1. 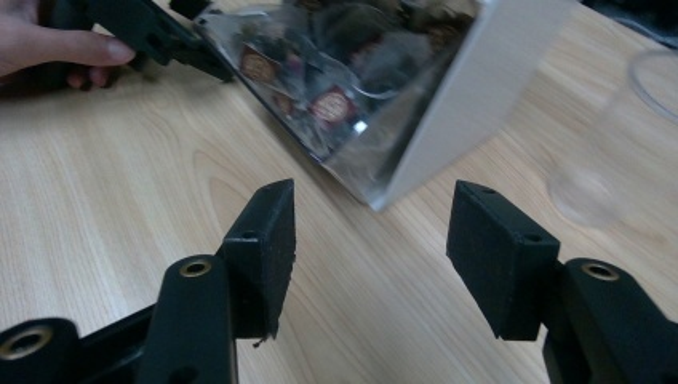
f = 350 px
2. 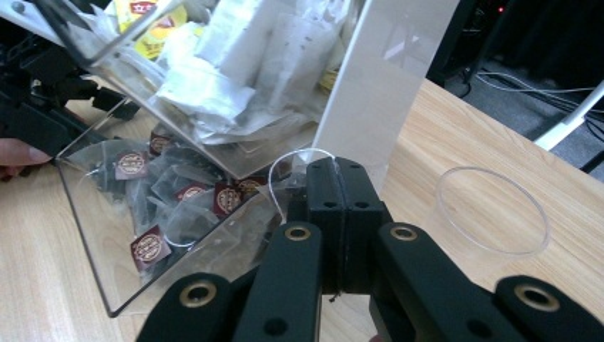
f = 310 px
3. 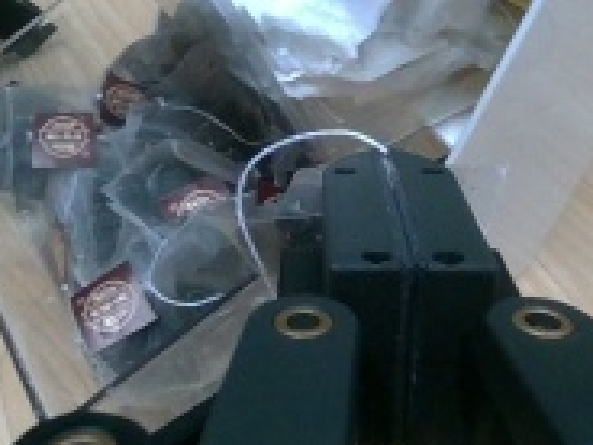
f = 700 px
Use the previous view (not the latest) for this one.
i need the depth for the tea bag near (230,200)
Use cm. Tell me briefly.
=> About 17.4 centimeters from the camera.
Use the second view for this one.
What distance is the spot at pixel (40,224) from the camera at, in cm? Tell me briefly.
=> It's 25.7 centimeters away.
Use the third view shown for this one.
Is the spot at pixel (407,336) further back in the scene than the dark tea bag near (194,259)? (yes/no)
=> no
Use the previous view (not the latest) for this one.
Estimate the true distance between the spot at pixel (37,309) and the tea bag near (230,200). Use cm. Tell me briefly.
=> Approximately 16.9 centimeters.
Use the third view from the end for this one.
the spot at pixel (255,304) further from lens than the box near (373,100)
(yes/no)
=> no
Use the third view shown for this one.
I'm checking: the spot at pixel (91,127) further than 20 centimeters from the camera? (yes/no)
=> yes
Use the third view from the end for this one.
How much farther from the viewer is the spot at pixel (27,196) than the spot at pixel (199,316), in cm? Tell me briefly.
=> Around 15.9 centimeters deeper.
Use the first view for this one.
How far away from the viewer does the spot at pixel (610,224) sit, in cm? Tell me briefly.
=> I'd say 23.0 centimeters.
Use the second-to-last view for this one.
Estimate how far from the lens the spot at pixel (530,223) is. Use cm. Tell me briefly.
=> It's about 20.1 centimeters away.
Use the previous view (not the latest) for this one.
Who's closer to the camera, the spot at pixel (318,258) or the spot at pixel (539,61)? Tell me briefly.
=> The spot at pixel (318,258), it seems.
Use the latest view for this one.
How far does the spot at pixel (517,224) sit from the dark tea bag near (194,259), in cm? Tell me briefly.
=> Around 12.4 centimeters, point to point.
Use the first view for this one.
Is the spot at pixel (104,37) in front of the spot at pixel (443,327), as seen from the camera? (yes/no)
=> no
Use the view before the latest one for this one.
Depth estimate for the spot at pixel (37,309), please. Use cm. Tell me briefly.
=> Close to 21.4 centimeters.
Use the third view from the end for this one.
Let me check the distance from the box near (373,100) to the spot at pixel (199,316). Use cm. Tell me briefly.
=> About 13.2 centimeters, straight-line.
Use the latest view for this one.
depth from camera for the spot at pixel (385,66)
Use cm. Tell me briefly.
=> Approximately 14.4 centimeters.
